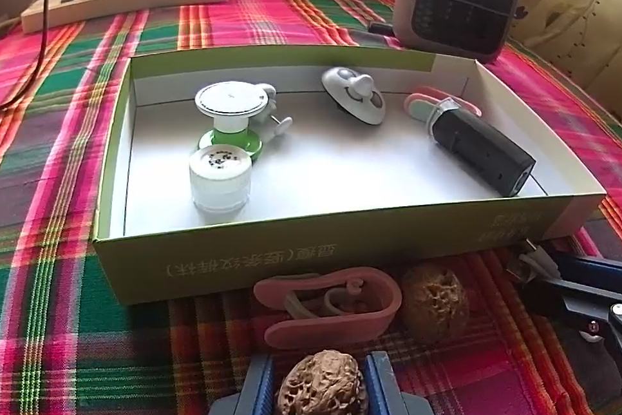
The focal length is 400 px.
How much jaw opening does the white cap at (219, 169) require? In centimeters, please.
=> 2.5 cm.
Could you estimate how far the walnut at (323, 399) is from the camera? In centimeters, please.
=> 10.0 cm.
